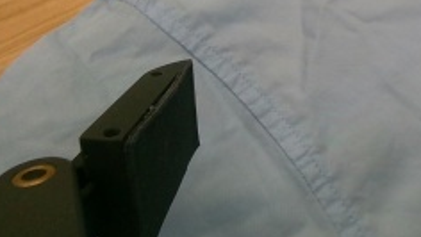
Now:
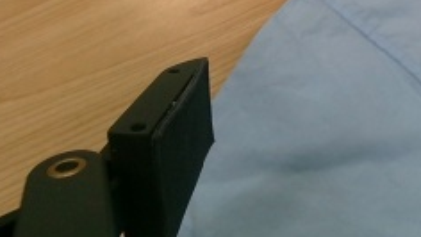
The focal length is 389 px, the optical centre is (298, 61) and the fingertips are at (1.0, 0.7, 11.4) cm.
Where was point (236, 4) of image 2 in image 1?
[27, 15]
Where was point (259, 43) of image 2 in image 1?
[13, 77]
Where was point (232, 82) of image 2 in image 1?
out of view
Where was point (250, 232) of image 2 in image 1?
out of view
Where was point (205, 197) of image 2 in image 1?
out of view
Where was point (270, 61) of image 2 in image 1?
[24, 103]
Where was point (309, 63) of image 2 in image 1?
[89, 100]
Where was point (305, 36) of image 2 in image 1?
[97, 58]
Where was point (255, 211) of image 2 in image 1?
out of view
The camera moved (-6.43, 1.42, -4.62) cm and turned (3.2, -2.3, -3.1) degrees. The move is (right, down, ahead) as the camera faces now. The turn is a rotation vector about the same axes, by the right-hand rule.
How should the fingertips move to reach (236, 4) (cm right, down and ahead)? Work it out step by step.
In image 1: (27, 15)
Lens distortion: small
Without the rotation = (27, 15) rotated by (-3.2, 2.3, 3.1) degrees = (53, 24)
Parallax in x = 53 − 236 = -183 px
Pixels from centre = 53 − 298 = -245 px
Depth = (focal length × move right − pixels from centre × move ahead) ÷ parallax = (389 × (-6.43) − (-245) × (-4.62)) ÷ (-183) = (-2501.27 − 1131.9) ÷ (-183) = -3633.17 ÷ (-183) = 19.9 cm
Right of the camera = (x − centre x) × depth ÷ focal length = (236 − 298) × 19.9 ÷ 389 = -3.2 cm
Down from the camera = (y − centre y) × depth ÷ focal length = (4 − 61) × 19.9 ÷ 389 = -2.9 cm
Offset = (right, down, depth) − fingertips = (-3.2, -2.9, 19.9) − (1.0, 0.7, 11.4) = (-4.2, -3.6, 8.5) cm
Is that point where the fingertips would close? no
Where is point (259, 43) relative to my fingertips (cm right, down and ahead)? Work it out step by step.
In image 1: (13, 77)
Lens distortion: small
Without the rotation = (13, 77) rotated by (-3.2, 2.3, 3.1) degrees = (35, 83)
Parallax in x = 35 − 259 = -224 px
Pixels from centre = 35 − 298 = -263 px
Depth = (focal length × move right − pixels from centre × move ahead) ÷ parallax = (389 × (-6.43) − (-263) × (-4.62)) ÷ (-224) = (-2501.27 − 1215.06) ÷ (-224) = -3716.33 ÷ (-224) = 16.6 cm
Right of the camera = (x − centre x) × depth ÷ focal length = (259 − 298) × 16.6 ÷ 389 = -1.7 cm
Down from the camera = (y − centre y) × depth ÷ focal length = (43 − 61) × 16.6 ÷ 389 = -0.8 cm
Offset = (right, down, depth) − fingertips = (-1.7, -0.8, 16.6) − (1.0, 0.7, 11.4) = (-2.7, -1.5, 5.2) cm
Is that point where the fingertips would close? no
